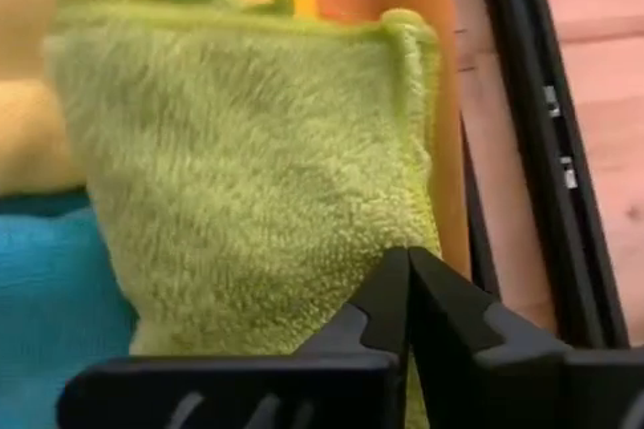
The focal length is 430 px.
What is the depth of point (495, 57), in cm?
21.2
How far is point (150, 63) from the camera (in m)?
0.103
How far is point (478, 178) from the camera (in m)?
0.202
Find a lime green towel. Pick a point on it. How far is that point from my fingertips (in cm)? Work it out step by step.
Where the fingertips would meet: at (412, 265), depth ≈ 10.9 cm
Lime green towel: at (248, 116), depth ≈ 11.1 cm
Ahead = object depth − fingertip depth = 11.1 − 10.9 = 0.2 cm
Right of the fingertips ≈ -4.2 cm
Down from the fingertips ≈ -3.8 cm
Straight-line distance = √(ahead² + right² + down²) = √(0.2² + (-4.2)² + (-3.8)²) = 5.7 cm
